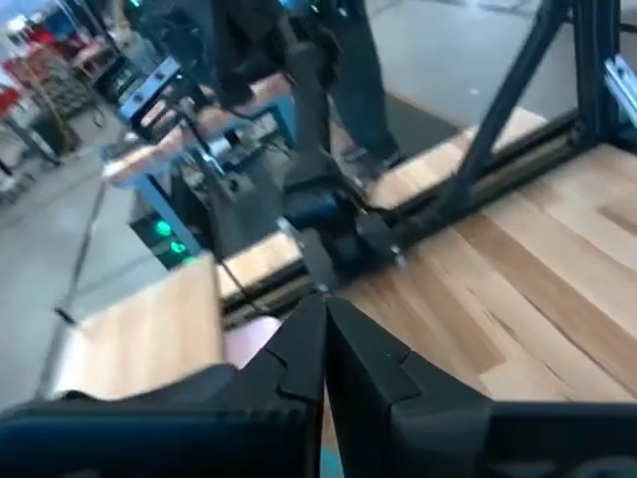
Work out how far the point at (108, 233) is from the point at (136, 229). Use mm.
1305 mm.
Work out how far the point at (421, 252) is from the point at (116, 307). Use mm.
384 mm.
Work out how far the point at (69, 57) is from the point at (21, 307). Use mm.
2627 mm.
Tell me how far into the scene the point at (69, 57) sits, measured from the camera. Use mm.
4053 mm.
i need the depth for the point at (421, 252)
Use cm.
56.5 cm.
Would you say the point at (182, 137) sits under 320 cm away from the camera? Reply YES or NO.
YES.
